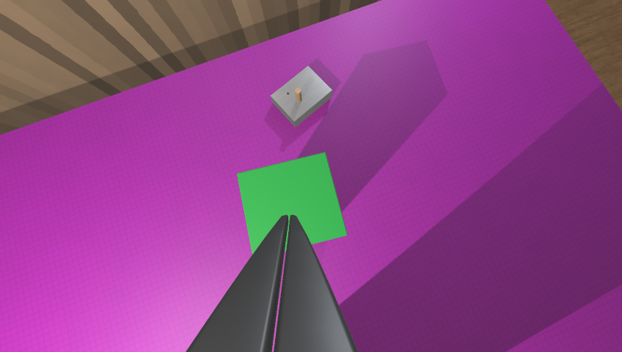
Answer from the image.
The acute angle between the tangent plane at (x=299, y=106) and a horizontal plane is 0 degrees.
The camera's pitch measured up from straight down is 10 degrees.
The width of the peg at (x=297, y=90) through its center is 1.0 centimeters.
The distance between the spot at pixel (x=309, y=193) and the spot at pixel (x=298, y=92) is 24.0 centimeters.
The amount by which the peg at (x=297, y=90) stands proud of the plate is 3.2 centimeters.
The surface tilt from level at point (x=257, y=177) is 0 degrees.
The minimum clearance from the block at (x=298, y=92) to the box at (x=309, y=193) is 11.6 centimeters.
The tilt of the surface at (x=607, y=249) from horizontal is 0 degrees.
